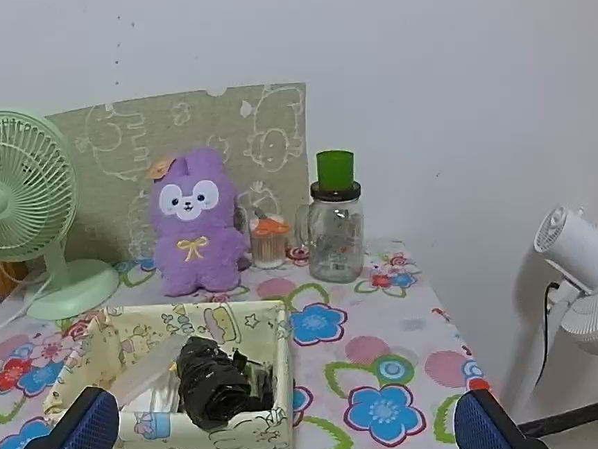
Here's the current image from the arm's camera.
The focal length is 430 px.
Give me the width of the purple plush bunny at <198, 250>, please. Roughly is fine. Best guess: 12 centimeters.
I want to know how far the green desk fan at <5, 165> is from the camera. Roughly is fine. The camera is 43 centimeters from the green desk fan at <5, 165>.
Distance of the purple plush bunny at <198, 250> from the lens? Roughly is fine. The depth is 60 centimeters.
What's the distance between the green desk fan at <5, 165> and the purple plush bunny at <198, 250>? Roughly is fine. Around 30 centimeters, point to point.
